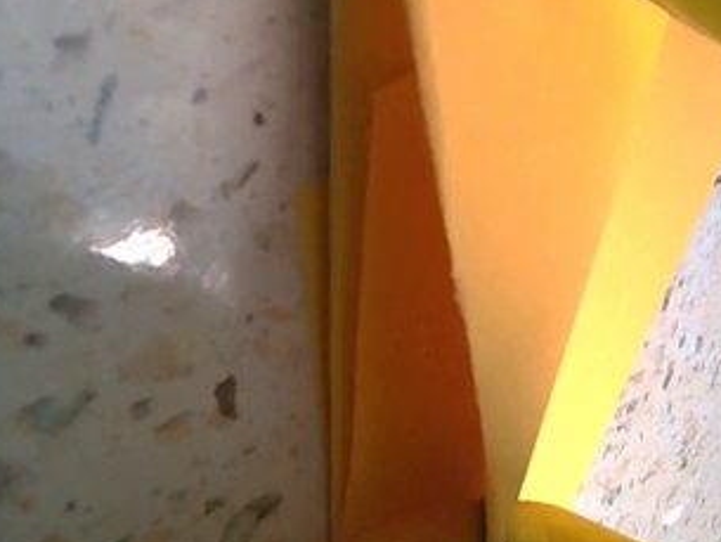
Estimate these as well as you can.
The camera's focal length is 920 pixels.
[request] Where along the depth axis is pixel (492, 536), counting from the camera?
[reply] Approx. 0.077m
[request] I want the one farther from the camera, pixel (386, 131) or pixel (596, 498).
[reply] Pixel (596, 498)
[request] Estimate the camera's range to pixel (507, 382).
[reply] Approx. 0.082m
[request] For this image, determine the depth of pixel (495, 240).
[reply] Approx. 0.074m
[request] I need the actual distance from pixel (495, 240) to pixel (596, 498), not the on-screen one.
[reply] Approx. 0.067m
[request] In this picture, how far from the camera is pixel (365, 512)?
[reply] Approx. 0.082m
